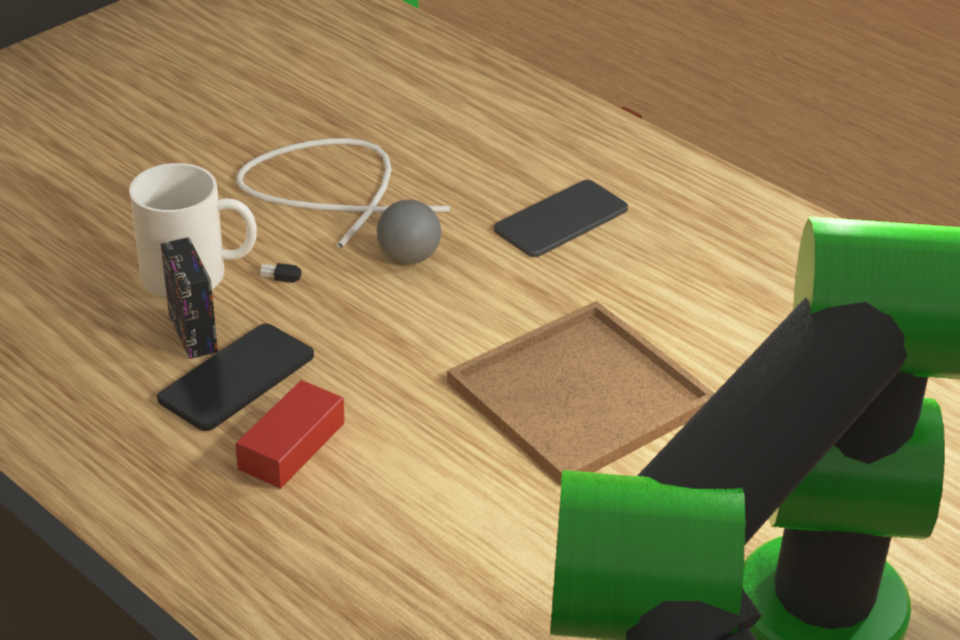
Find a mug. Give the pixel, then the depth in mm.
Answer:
[182, 223], 1659 mm

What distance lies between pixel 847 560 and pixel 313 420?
49.4cm

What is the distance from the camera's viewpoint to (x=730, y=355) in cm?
166.4

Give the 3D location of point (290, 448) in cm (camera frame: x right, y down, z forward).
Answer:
(-16.6, 11.3, 149.9)

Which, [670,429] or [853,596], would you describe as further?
[670,429]

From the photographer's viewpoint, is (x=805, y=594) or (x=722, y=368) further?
(x=722, y=368)

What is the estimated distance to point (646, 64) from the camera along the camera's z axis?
12.592ft

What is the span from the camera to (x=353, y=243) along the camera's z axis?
1794 mm

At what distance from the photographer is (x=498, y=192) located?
187.4 cm

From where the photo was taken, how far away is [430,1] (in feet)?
13.27

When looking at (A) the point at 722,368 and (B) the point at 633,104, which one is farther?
(B) the point at 633,104

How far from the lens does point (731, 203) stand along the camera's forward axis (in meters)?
1.87

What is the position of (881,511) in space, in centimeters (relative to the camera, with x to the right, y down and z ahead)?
(29.3, 14.0, 124.8)

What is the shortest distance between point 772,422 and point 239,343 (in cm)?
68.8

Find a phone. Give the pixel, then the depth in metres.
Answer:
[560,218], 1.824 metres

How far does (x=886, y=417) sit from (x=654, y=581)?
267 millimetres

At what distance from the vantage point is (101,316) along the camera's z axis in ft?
5.54

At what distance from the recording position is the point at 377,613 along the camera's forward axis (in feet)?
4.58

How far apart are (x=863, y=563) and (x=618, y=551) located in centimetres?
33.4
